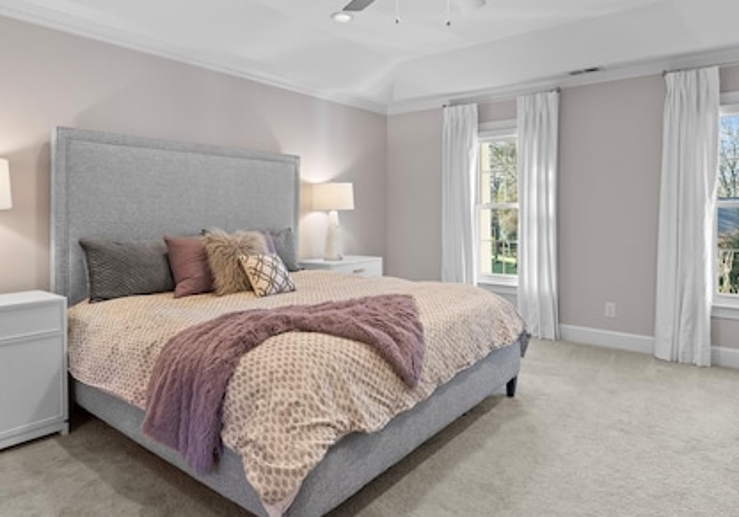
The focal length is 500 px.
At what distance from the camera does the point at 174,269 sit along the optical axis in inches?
130

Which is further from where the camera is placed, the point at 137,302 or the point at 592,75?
the point at 592,75

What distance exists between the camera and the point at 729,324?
4105mm

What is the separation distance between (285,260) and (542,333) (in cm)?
259

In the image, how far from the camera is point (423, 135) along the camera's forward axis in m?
5.73

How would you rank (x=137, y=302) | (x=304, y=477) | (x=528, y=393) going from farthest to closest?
(x=528, y=393), (x=137, y=302), (x=304, y=477)

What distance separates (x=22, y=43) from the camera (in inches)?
118

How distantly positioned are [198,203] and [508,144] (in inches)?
129

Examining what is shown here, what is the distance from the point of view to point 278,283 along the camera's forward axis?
326 cm

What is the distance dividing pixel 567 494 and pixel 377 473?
0.86m

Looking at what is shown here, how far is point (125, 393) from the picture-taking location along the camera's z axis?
7.67ft

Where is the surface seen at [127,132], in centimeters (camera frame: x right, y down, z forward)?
(-176, -93, 357)

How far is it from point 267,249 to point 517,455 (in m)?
2.09

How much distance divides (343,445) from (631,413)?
7.02 ft

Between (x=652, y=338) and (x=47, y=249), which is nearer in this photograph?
(x=47, y=249)

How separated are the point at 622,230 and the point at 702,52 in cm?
157

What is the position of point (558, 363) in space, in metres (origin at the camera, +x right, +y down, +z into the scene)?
(1.54, 0.83, 4.20)

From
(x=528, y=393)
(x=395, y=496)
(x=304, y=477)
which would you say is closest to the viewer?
(x=304, y=477)

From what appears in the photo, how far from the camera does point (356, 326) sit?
216cm

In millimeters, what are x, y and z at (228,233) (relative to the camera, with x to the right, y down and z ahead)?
(-1073, -205, 3804)

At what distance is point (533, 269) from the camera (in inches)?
196

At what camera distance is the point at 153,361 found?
2237 mm

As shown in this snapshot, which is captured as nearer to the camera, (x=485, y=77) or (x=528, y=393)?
(x=528, y=393)
